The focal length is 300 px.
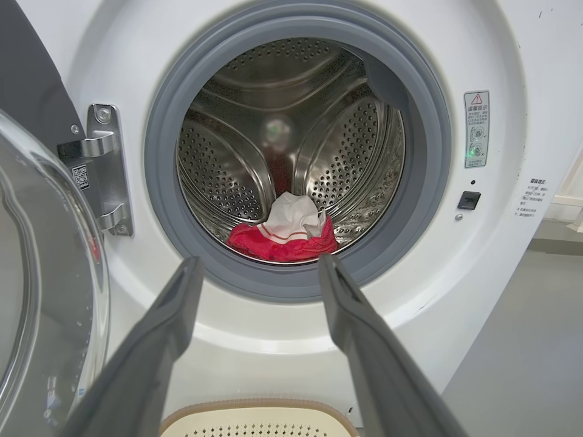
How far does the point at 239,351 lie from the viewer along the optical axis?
15.30 inches

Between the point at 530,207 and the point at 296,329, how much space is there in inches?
12.21

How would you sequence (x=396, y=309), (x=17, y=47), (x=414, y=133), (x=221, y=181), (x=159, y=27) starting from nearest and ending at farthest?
1. (x=17, y=47)
2. (x=159, y=27)
3. (x=414, y=133)
4. (x=396, y=309)
5. (x=221, y=181)

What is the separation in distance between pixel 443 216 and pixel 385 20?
214 mm

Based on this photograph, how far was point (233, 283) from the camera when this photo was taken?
1.154ft

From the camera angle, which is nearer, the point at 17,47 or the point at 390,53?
the point at 17,47

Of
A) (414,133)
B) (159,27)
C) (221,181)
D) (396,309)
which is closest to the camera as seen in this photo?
(159,27)

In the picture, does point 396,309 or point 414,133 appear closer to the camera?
point 414,133

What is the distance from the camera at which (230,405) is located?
408 mm

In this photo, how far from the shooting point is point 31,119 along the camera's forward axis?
0.519 ft

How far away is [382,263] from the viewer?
0.370 metres

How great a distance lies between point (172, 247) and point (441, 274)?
325 millimetres

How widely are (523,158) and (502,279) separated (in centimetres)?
15.8

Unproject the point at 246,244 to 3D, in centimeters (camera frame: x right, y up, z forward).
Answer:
(-6.7, -3.9, 43.8)

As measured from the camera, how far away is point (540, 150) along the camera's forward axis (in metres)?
0.303

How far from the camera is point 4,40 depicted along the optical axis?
0.133m

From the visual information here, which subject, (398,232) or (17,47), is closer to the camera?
(17,47)

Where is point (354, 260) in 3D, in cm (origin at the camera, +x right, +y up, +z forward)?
(8.0, -5.4, 39.0)

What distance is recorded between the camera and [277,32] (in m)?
0.232

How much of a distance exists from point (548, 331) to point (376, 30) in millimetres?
967

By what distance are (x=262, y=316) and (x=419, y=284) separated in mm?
204

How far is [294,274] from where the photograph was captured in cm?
40.7

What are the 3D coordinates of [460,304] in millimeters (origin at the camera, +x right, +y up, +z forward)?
(214, -110, 392)
